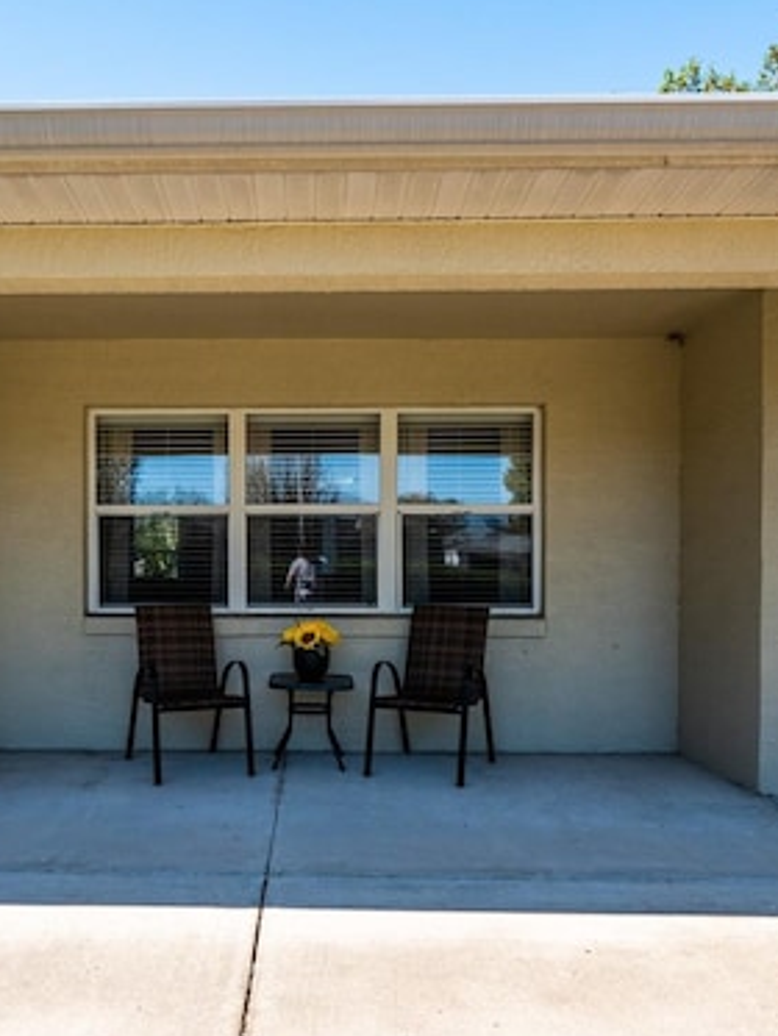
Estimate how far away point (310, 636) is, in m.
5.082
